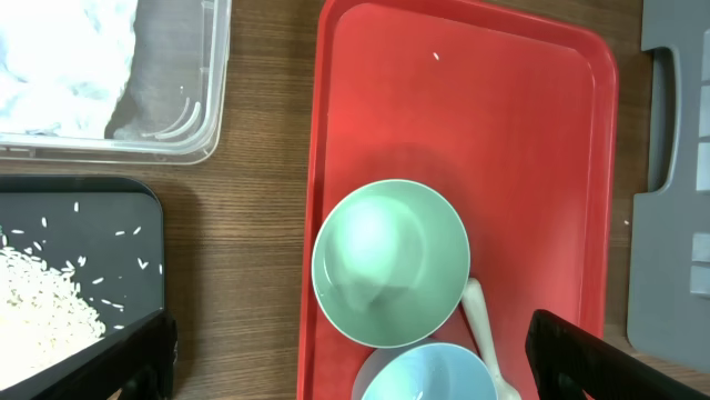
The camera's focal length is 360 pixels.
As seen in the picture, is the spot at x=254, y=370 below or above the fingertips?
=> below
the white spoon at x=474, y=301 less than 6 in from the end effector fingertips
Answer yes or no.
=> no
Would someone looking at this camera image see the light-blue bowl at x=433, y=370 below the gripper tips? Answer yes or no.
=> yes
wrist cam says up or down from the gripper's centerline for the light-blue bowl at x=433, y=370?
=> down
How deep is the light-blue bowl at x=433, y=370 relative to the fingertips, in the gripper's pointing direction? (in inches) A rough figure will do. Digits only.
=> 5
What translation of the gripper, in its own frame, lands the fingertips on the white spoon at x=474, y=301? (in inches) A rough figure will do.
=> right by 4; down by 6; forward by 7
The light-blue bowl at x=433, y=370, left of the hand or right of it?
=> right
